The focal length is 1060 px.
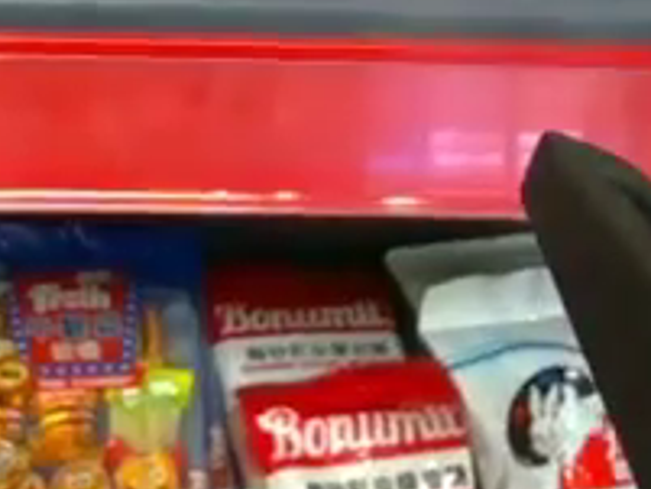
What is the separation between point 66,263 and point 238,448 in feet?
0.50

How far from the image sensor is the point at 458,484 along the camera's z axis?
0.61 m

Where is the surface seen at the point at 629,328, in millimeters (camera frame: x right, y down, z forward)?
(29, 8, 119)

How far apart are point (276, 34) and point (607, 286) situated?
131 millimetres

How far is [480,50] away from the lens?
249 mm

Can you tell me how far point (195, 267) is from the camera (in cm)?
67.9

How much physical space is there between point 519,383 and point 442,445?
6.7 cm

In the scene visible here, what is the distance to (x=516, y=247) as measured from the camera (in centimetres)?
73.3

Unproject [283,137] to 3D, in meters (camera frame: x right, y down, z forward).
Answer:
(-0.010, -0.024, 0.242)

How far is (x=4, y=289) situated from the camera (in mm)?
618

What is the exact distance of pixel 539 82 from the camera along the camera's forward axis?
0.833 ft

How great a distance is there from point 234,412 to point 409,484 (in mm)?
99

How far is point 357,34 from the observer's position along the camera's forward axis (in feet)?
0.80

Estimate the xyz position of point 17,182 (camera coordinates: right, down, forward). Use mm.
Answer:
(-67, -13, 229)

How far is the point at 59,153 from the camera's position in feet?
0.75

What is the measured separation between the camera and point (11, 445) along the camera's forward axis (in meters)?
0.56
